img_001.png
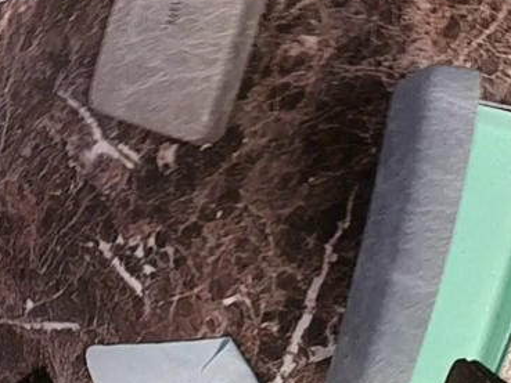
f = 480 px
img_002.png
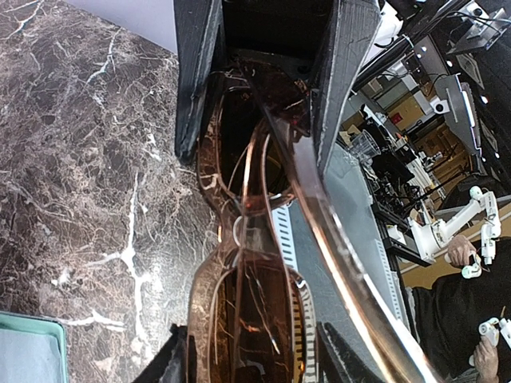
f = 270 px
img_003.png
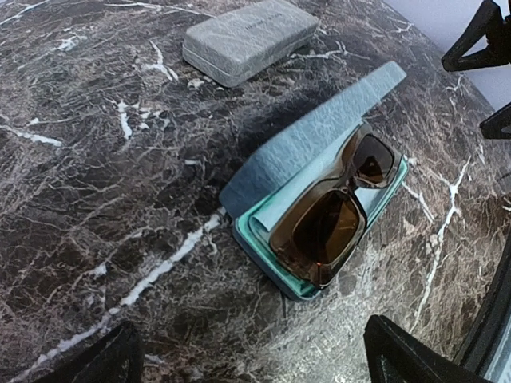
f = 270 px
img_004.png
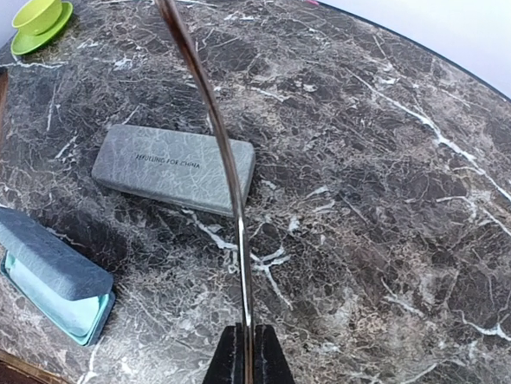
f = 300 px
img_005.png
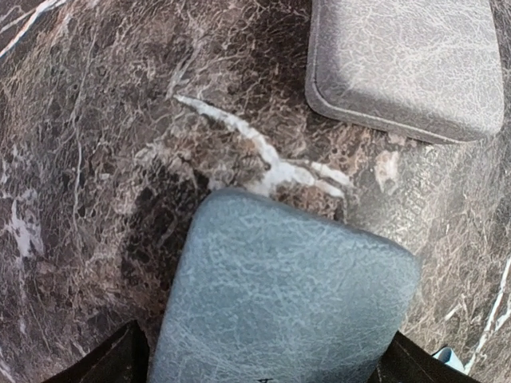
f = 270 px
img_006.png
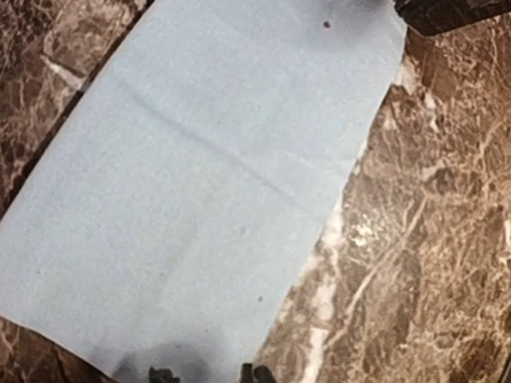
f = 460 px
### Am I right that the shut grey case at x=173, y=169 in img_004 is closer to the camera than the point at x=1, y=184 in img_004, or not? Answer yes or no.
yes

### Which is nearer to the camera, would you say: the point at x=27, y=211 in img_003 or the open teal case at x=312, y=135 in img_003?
The open teal case at x=312, y=135 in img_003 is closer.

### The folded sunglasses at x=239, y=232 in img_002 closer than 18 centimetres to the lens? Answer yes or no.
yes

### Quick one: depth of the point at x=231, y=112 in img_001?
I'd estimate 23.6 centimetres.

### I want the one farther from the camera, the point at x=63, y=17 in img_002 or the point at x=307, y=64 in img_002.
Looks like the point at x=63, y=17 in img_002.

